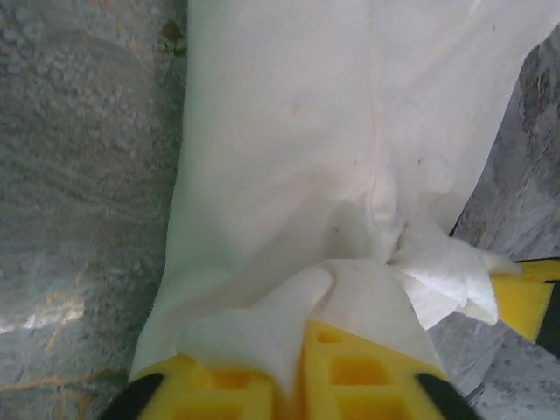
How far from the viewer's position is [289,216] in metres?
0.12

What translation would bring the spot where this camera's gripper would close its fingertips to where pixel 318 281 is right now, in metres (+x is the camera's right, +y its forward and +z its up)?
(0.009, 0.007, 0.015)

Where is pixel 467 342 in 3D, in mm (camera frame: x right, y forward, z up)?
(250, 464, -180)

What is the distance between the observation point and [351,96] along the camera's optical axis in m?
0.12

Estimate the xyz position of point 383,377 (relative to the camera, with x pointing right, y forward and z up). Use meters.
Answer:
(0.019, 0.067, -0.033)

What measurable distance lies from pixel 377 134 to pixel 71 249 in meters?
0.12

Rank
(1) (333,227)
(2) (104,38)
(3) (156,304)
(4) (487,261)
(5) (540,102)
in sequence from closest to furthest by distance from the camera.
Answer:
1. (2) (104,38)
2. (3) (156,304)
3. (1) (333,227)
4. (4) (487,261)
5. (5) (540,102)

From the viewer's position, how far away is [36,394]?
0.11 m

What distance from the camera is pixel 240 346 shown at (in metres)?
0.07

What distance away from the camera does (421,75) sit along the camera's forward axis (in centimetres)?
14.8

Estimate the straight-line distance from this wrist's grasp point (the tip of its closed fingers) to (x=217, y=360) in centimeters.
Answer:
2.6

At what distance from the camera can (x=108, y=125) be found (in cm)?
9.2

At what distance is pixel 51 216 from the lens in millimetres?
92

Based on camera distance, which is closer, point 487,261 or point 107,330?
point 107,330

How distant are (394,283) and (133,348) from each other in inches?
3.81

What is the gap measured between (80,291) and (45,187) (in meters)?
0.04

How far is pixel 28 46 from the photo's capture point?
0.08m

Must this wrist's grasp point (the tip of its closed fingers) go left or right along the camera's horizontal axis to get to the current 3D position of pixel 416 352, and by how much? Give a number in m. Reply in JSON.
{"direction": "right", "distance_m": 0.033}

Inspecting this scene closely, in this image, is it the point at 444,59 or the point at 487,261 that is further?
the point at 487,261

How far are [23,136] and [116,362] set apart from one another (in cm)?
8.5

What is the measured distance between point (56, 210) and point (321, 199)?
85 mm

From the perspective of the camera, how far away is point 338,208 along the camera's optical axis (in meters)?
0.14

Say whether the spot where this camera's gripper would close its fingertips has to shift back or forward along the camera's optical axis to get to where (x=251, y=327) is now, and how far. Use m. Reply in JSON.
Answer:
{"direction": "back", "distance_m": 0.020}

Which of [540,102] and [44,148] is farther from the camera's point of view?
[540,102]

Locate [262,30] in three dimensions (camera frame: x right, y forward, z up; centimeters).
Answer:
(-0.6, 9.7, 5.1)

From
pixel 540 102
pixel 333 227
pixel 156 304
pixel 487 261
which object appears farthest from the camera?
pixel 540 102

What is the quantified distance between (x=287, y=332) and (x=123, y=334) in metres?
0.07
